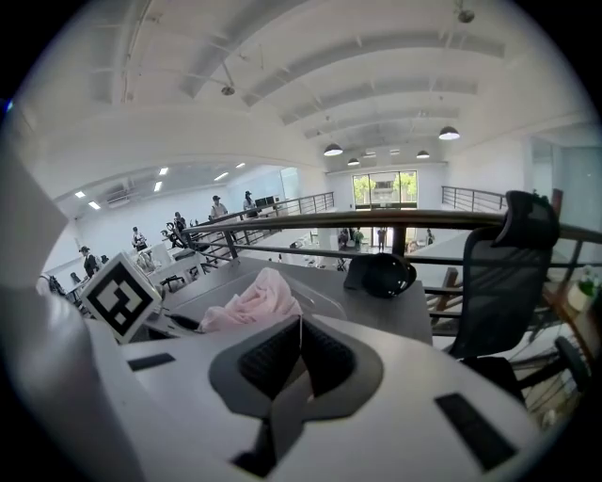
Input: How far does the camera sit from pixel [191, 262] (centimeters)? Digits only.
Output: 140
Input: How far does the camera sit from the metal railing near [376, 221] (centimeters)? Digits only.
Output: 62
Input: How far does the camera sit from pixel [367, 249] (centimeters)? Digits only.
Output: 691
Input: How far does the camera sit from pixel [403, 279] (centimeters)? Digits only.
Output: 42
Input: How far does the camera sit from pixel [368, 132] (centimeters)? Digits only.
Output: 429
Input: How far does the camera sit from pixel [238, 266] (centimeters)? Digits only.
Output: 94
